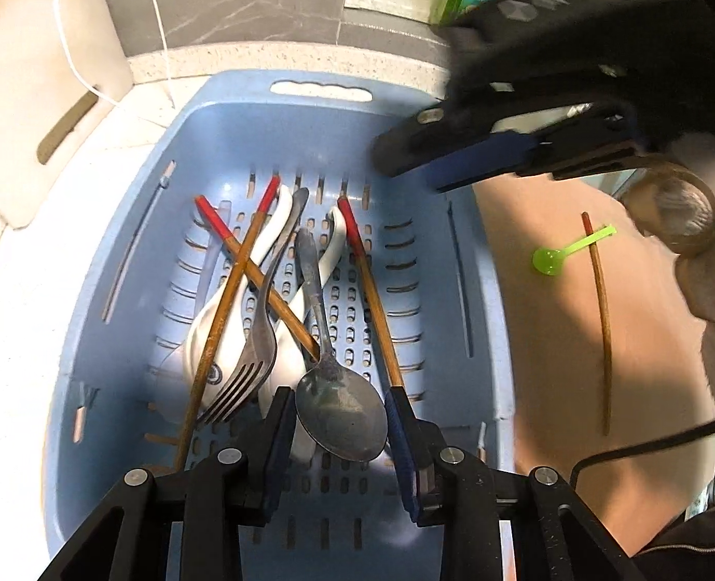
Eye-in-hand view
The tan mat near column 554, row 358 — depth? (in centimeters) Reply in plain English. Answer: Looking through the camera, the tan mat near column 554, row 358 is about 18.8 cm away.
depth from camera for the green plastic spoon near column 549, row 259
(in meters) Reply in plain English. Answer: Seen from the camera, the green plastic spoon near column 549, row 259 lies at a depth of 0.221 m.
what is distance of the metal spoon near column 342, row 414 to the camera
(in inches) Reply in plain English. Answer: The distance from the camera to the metal spoon near column 342, row 414 is 4.4 in.
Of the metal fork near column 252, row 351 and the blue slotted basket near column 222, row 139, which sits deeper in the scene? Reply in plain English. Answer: Measured from the camera, the farther of the metal fork near column 252, row 351 and the blue slotted basket near column 222, row 139 is the blue slotted basket.
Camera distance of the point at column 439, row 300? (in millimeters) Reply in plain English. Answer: The point at column 439, row 300 sits 171 mm from the camera.
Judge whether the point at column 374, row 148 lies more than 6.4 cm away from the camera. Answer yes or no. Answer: yes
